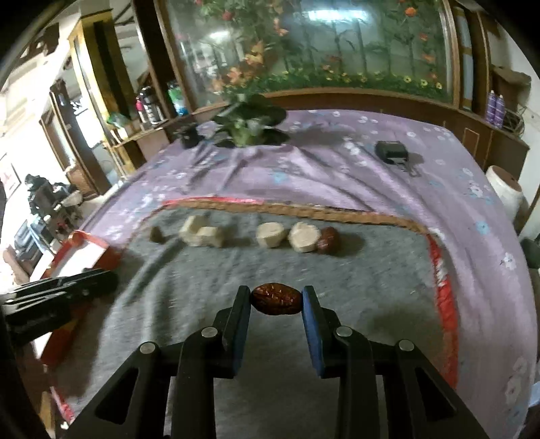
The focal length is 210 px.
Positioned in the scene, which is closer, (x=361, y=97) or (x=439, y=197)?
(x=439, y=197)

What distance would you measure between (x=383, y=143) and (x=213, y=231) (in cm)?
29.4

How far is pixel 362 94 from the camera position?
88.1 cm

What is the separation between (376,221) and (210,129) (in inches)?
23.75

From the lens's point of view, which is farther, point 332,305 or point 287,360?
point 332,305

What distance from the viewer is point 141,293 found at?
0.195 metres

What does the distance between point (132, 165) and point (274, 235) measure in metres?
2.296

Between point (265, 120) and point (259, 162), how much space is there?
0.081 metres

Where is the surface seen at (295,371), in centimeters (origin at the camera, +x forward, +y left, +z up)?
(12.6, -1.6, -9.3)

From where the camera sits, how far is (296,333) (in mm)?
146

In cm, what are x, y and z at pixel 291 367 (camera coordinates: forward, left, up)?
(12.8, -1.3, -9.1)

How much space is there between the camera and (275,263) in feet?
0.634

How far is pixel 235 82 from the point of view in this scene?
106.1 cm

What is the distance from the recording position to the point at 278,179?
28.5 cm

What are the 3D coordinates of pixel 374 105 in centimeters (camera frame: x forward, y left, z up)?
(90.6, -58.4, 77.5)

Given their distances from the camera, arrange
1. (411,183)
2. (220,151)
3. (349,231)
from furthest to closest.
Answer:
1. (220,151)
2. (411,183)
3. (349,231)

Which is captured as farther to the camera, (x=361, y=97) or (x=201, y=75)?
(x=201, y=75)

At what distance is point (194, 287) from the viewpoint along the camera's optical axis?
7.56 inches

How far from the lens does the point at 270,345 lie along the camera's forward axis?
0.468ft

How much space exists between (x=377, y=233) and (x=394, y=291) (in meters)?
0.062

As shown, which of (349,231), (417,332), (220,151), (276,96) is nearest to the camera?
(417,332)

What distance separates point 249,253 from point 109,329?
18.8cm

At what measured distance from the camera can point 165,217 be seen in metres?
0.276
